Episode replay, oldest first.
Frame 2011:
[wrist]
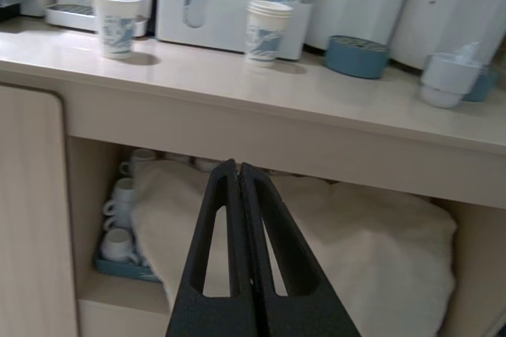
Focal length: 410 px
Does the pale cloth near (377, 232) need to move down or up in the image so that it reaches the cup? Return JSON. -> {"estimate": "up"}
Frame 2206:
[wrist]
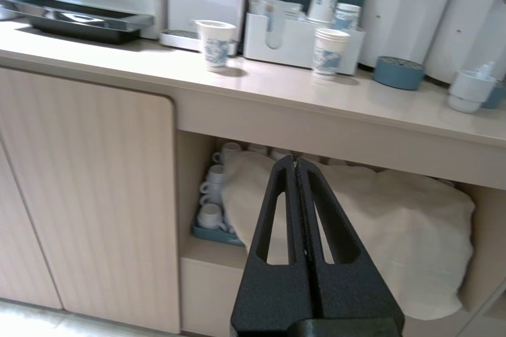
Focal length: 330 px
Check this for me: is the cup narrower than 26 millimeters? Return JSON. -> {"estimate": false}
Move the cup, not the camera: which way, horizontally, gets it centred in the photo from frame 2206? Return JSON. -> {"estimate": "left"}
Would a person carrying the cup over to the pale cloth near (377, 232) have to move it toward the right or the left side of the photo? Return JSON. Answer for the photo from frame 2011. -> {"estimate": "right"}
